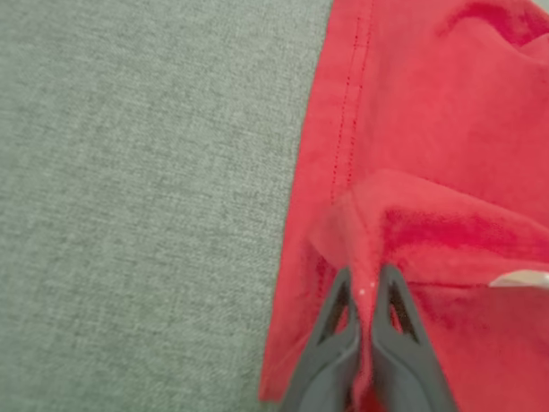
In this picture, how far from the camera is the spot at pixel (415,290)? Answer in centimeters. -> 10.7 centimeters from the camera.
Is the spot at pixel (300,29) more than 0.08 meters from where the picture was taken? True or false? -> true
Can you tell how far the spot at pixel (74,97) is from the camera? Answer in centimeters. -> About 13.4 centimeters.
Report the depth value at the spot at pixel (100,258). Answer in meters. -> 0.111 meters or so.
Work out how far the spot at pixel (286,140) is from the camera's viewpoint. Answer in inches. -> Roughly 5.5 inches from the viewpoint.
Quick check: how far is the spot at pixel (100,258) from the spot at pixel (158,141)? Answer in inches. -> Straight line: 1.5 inches.
